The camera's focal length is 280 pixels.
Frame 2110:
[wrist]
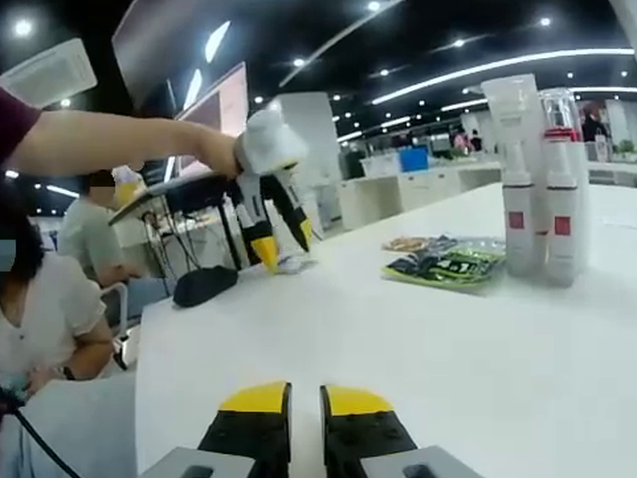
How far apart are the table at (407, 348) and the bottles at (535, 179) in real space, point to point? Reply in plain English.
Close to 19 centimetres.
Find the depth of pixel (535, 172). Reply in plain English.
About 19 centimetres from the camera.
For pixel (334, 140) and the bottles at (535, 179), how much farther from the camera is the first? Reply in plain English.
Pixel (334, 140) sits 468 centimetres further back.
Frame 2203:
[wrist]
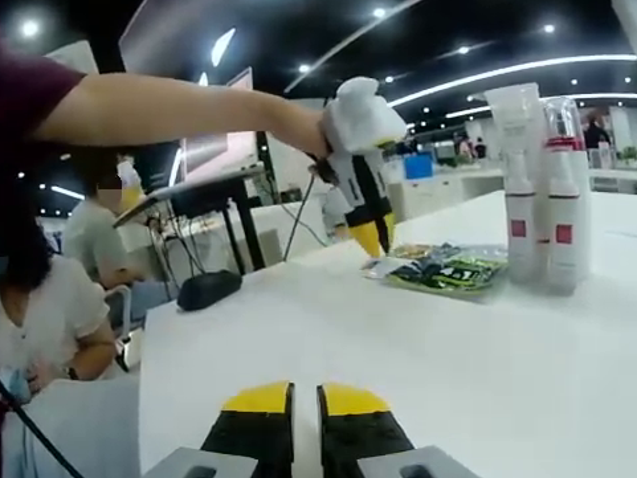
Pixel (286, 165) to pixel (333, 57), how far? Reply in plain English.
Looks like 203 centimetres.
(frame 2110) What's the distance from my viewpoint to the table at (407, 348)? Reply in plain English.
16 centimetres or so.
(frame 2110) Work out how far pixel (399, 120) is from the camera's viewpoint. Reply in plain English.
Roughly 505 centimetres.
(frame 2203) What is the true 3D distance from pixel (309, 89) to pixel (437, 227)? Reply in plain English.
477 centimetres or so.
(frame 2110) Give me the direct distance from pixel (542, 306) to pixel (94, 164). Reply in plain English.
About 48 centimetres apart.
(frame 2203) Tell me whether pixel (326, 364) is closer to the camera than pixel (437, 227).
yes
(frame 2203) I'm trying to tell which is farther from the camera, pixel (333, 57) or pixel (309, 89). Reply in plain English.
Pixel (309, 89), it's more distant.
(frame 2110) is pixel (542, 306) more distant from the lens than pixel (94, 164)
no
